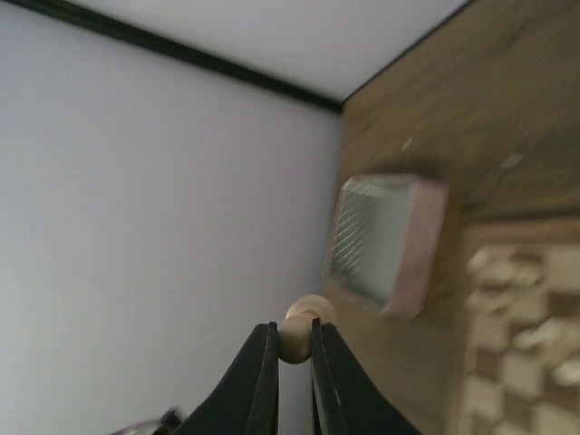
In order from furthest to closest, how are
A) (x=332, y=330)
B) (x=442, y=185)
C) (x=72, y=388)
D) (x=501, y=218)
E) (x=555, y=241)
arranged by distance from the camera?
(x=72, y=388), (x=442, y=185), (x=501, y=218), (x=555, y=241), (x=332, y=330)

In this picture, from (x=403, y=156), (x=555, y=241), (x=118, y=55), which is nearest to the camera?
(x=555, y=241)

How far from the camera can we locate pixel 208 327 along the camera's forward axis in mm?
664

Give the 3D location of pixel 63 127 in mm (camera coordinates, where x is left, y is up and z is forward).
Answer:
(389, 156, 607)

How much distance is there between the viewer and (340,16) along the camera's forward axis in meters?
0.57

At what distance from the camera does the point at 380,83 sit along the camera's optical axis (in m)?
0.63

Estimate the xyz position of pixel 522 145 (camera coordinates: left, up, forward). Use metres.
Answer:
(-0.238, 0.073, 0.355)

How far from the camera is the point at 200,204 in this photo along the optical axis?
68.6 centimetres

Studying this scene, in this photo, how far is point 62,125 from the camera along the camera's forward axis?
60.7cm

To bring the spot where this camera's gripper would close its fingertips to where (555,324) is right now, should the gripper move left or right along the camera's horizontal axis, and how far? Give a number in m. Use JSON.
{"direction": "right", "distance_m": 0.206}

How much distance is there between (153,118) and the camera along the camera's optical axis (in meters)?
0.67

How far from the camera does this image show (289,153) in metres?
0.78

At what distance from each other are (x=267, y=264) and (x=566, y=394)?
530 mm

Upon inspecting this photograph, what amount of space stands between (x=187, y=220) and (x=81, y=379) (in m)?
0.31

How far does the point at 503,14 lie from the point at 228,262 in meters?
0.57

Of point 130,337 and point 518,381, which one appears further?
point 130,337

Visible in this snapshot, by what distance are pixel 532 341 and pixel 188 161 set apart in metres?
0.60

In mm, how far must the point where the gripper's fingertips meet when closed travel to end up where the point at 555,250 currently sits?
286

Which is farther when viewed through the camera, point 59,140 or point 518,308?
point 59,140

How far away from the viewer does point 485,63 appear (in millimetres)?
420

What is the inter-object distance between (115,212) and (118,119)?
17.3 centimetres

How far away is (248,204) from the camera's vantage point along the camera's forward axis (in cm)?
72.5

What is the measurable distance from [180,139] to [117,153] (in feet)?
0.39

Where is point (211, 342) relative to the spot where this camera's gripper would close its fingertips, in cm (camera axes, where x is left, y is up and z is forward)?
(14.6, -20.0, 56.7)

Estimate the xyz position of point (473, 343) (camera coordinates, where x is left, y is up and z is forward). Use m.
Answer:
(-0.176, -0.119, 0.333)

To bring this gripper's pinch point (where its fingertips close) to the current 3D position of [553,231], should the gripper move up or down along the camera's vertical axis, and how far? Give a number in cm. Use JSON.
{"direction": "up", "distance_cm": 2.3}
